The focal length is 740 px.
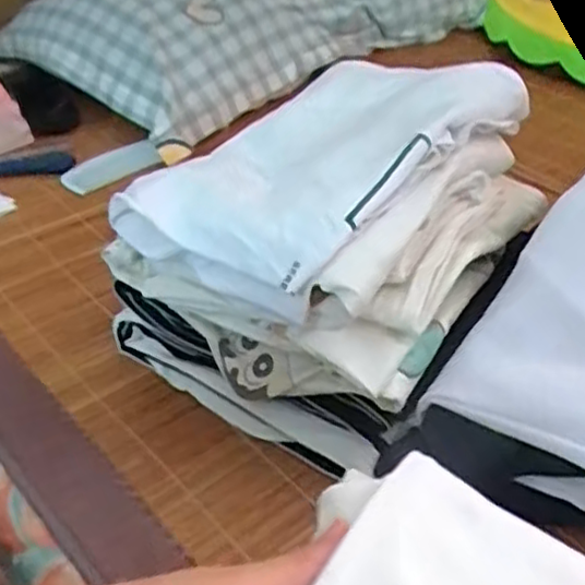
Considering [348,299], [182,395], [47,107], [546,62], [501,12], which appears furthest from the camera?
[501,12]

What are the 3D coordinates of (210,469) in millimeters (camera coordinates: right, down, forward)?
(-54, 115, 479)

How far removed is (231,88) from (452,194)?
0.41m

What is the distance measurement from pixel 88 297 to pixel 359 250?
281 mm

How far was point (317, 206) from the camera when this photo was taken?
0.43 metres

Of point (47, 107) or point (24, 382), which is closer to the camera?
point (24, 382)

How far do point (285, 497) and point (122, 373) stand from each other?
15.9cm

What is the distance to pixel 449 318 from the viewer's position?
18.97 inches

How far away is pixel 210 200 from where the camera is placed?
43.3cm

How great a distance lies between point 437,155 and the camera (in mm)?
458

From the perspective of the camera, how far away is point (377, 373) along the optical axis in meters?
0.43

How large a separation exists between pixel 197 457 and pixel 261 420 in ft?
0.16

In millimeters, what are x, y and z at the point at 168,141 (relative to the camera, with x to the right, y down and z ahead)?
(-126, -154, 745)

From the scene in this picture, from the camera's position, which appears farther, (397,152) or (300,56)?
(300,56)

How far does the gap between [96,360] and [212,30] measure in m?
0.45

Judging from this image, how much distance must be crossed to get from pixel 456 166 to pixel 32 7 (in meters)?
0.66

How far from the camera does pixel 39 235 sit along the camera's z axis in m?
0.65

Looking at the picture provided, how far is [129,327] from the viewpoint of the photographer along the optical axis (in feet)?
1.79

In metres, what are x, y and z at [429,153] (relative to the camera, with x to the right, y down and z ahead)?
(0.084, -0.085, 0.455)

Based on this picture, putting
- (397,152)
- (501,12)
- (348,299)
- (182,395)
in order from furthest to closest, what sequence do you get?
(501,12), (182,395), (397,152), (348,299)

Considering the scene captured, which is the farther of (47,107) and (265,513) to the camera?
(47,107)

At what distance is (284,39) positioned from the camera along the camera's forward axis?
34.47 inches

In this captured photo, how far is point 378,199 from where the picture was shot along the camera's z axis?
42.7cm
